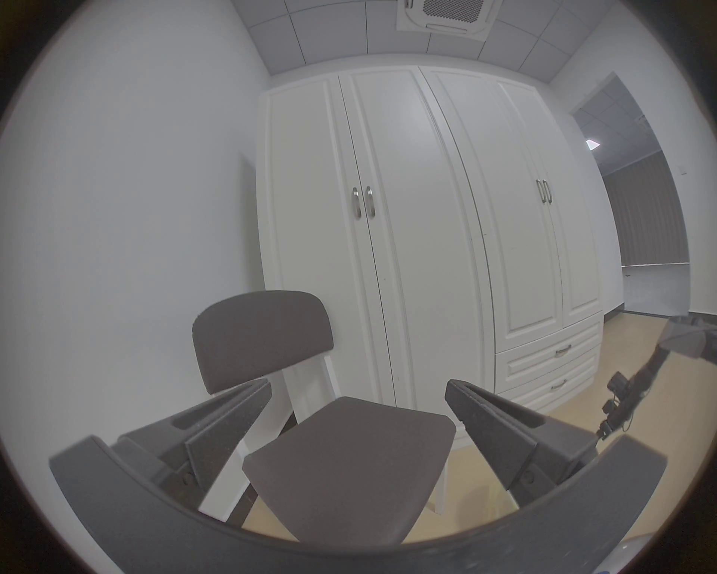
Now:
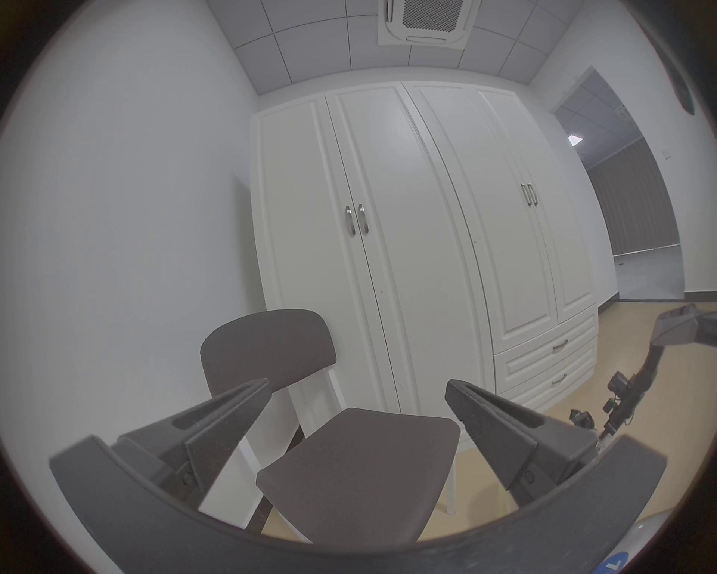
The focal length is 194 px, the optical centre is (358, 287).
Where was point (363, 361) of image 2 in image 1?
[361, 349]
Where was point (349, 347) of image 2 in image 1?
[348, 334]
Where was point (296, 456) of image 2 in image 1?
[286, 444]
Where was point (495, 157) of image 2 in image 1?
[511, 150]
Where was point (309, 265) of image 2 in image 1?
[311, 247]
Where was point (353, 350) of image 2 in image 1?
[351, 337]
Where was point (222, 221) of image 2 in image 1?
[225, 198]
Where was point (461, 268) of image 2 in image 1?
[469, 260]
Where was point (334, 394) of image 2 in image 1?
[329, 380]
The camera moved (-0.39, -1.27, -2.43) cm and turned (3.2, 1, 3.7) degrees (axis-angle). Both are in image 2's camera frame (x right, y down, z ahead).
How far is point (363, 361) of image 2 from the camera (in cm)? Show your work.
Match in image 1: (361, 349)
Lens distortion: small
Without the rotation = (361, 349) rotated by (-3.2, -1, -3.7) degrees = (362, 361)
Disparity in x = 362 - 363 = -1 px, too small to triangulate
Depth by eye ≈ 65.3 cm
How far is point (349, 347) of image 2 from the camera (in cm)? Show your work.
Match in image 1: (348, 334)
Lens distortion: small
Without the rotation = (348, 334) rotated by (-3.2, -1, -3.7) degrees = (348, 346)
Disparity in x = 348 - 349 = -1 px, too small to triangulate
Depth by eye ≈ 65.5 cm
